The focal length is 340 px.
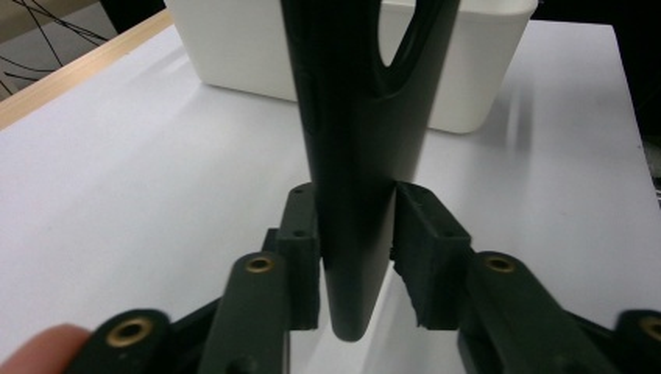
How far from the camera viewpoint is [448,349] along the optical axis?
0.164m

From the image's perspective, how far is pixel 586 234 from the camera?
0.670 feet

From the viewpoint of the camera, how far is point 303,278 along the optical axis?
0.076 m

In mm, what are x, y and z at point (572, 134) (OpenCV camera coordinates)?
(194, -41, 266)

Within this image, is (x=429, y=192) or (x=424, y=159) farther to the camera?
(x=424, y=159)

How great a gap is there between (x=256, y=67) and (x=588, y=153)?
10.56 inches

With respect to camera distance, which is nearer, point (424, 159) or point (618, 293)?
point (618, 293)

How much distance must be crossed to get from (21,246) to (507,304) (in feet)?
0.908

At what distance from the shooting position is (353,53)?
6.0 centimetres

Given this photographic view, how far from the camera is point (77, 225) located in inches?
8.85

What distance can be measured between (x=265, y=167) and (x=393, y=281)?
12.6 cm

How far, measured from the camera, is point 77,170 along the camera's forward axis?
26.1cm

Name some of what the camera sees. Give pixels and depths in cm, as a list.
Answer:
- white bin (234, 47): 27.4 cm

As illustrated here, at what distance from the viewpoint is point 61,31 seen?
57.20 inches

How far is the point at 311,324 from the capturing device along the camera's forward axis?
0.079 m

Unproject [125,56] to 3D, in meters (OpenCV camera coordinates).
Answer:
(-0.234, -0.149, 0.385)

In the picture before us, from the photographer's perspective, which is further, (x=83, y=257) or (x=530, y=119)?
(x=530, y=119)

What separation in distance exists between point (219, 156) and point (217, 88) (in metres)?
0.102
